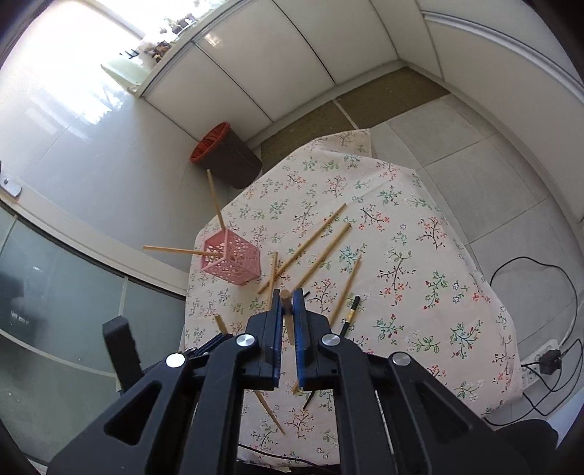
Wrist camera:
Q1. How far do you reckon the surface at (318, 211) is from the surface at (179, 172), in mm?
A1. 806 mm

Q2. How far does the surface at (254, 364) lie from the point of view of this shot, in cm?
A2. 7 cm

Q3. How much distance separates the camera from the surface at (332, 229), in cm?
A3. 40 cm

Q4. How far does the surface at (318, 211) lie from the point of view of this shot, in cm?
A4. 44 cm

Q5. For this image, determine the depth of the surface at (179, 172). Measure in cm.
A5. 94 cm

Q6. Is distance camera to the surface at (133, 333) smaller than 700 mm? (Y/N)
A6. Y

